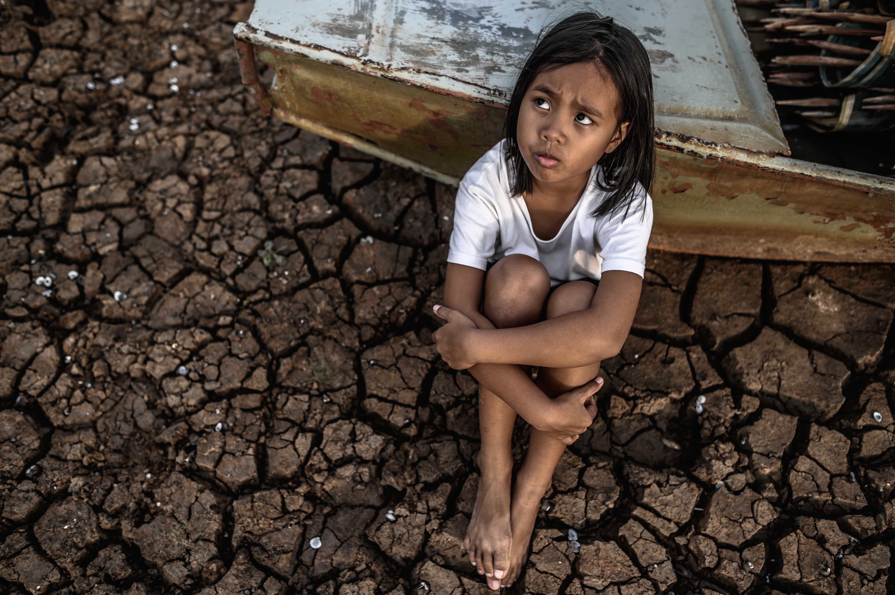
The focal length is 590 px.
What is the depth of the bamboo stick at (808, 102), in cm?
225.4
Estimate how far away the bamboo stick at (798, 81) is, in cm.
233.8
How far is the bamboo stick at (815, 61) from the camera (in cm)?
227.1
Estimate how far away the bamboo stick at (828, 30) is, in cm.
223.2
